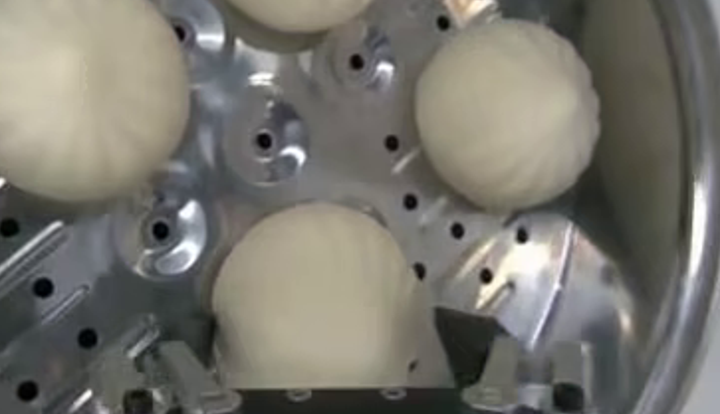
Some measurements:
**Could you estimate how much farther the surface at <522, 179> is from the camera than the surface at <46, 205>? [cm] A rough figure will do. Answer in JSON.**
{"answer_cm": 4}

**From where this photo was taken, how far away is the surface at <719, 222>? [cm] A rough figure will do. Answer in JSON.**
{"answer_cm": 23}

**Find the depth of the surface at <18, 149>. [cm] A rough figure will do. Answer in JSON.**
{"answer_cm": 18}

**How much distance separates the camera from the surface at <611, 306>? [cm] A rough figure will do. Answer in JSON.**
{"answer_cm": 25}

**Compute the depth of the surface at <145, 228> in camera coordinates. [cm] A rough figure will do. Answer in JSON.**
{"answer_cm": 23}

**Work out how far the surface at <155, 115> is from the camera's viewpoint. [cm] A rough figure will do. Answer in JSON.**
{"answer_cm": 20}

